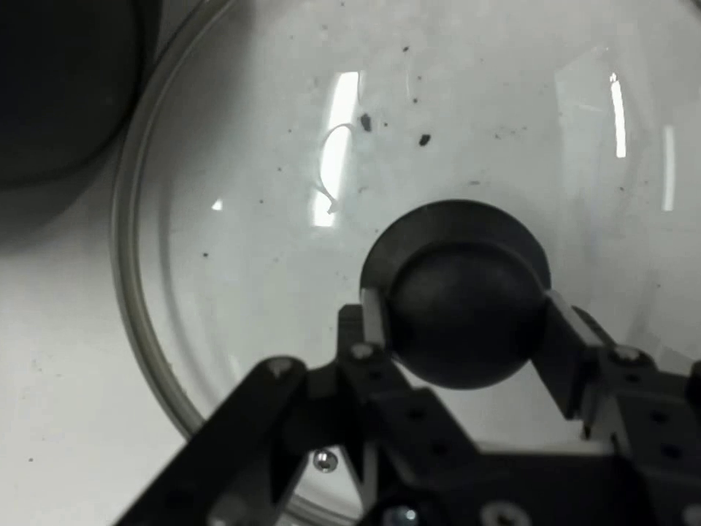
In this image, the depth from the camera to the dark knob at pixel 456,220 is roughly 15.9 centimetres.
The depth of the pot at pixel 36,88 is 13.0 centimetres.
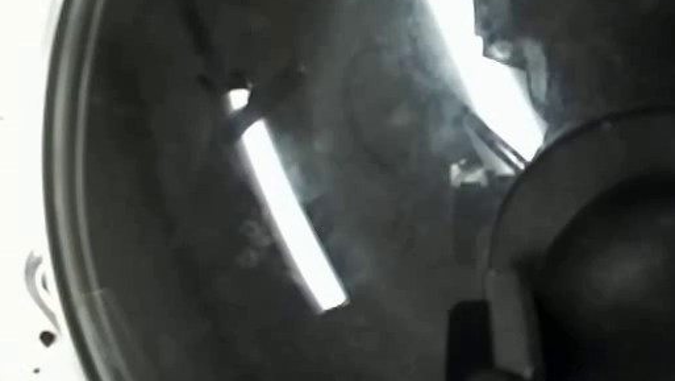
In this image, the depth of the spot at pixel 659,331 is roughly 14.4 centimetres.
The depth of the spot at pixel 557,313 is 15.0 centimetres.
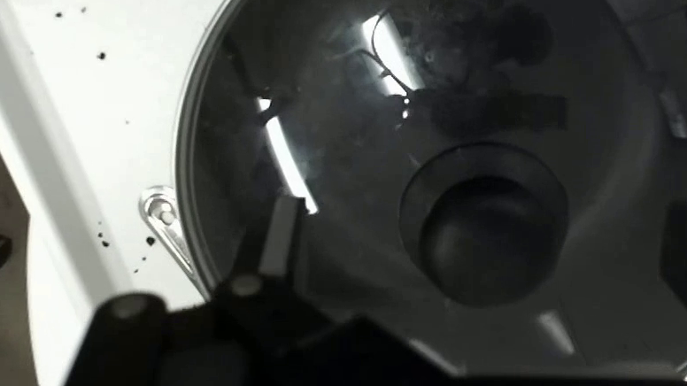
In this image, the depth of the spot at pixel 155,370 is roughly 9.8 centimetres.
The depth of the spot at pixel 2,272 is 134.4 centimetres.
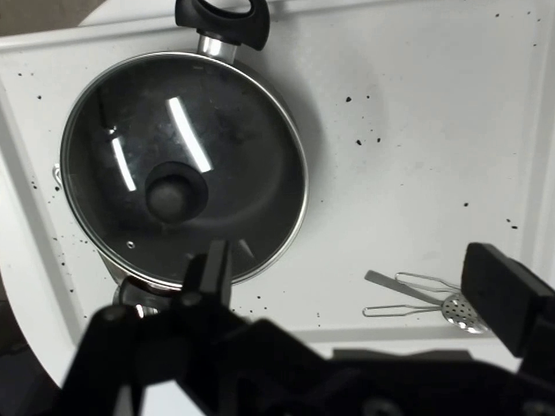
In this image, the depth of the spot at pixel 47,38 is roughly 44.6 centimetres.
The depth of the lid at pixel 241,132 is 48.2 centimetres.
